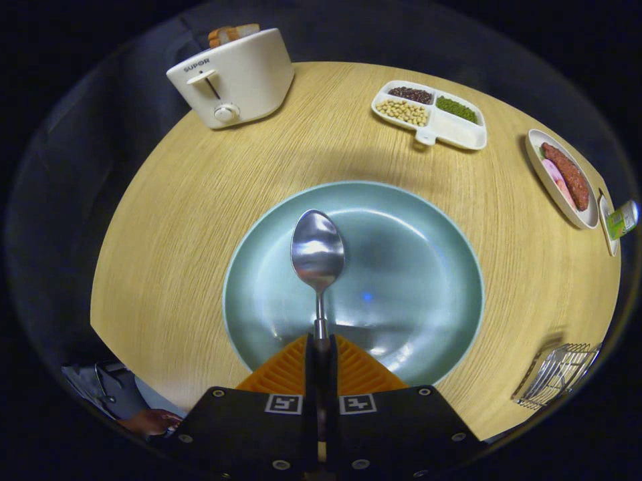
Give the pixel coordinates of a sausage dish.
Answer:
[568, 175]

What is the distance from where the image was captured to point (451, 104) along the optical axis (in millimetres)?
237

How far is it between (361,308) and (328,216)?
96 mm

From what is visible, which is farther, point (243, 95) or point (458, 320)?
point (243, 95)

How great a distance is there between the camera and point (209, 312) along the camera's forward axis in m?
0.20

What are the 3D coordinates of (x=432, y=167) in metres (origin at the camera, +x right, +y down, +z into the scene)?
(0.127, -0.098, 0.216)

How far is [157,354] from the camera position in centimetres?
18.4

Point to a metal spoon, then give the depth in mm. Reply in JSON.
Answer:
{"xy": [317, 250], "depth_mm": 173}

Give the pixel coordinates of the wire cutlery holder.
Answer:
(558, 374)

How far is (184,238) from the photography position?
0.23 metres

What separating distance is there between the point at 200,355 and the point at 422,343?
22.4 cm

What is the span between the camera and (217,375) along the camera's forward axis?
0.17 metres

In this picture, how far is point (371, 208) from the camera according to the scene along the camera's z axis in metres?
0.19

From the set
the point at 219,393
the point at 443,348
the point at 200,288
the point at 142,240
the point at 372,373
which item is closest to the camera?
the point at 219,393

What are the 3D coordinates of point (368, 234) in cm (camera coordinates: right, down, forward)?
(4.1, -0.7, 18.9)

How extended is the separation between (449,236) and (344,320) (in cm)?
12.0

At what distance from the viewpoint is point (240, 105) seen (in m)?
0.23

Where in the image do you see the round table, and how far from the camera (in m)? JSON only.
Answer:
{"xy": [183, 220], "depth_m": 0.238}

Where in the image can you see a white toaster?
(233, 80)

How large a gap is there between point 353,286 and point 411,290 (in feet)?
0.17

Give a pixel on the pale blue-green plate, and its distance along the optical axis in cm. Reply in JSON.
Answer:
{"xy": [424, 294], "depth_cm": 16.6}

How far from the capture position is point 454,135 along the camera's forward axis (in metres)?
0.21

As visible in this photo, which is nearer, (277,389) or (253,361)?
(277,389)
